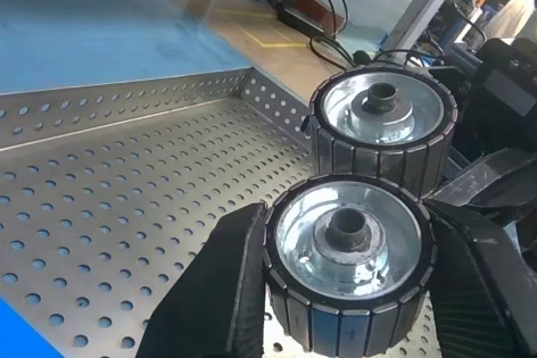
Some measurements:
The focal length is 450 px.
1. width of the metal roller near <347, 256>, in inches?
1.4
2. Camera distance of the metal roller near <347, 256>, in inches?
3.7
